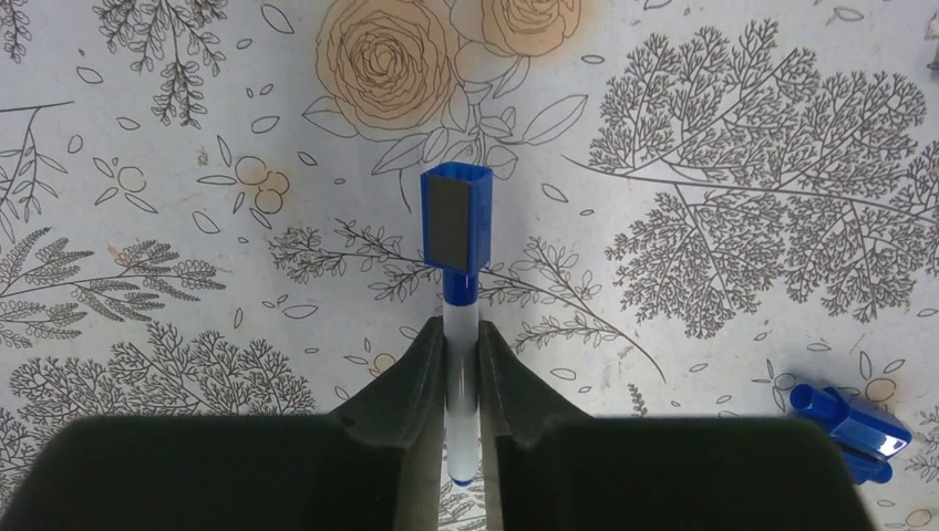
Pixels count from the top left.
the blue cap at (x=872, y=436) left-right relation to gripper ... right
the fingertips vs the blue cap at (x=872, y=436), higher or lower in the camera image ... higher
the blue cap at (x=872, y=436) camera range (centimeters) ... 14.5
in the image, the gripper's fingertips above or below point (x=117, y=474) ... above
